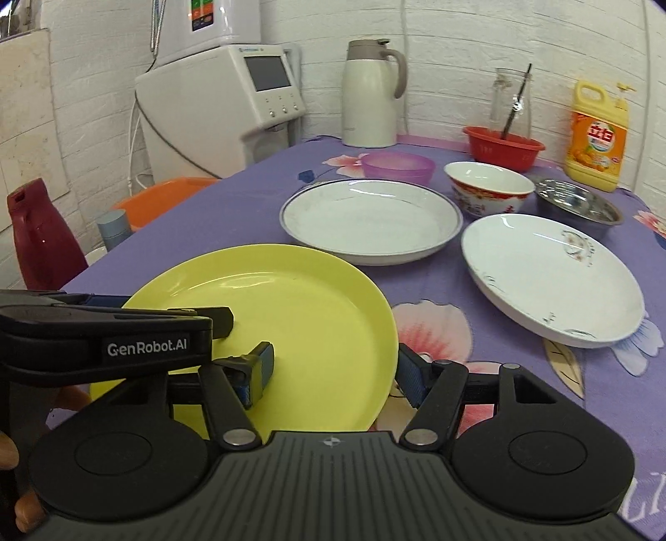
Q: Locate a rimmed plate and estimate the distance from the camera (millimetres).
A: (371, 217), 330 mm
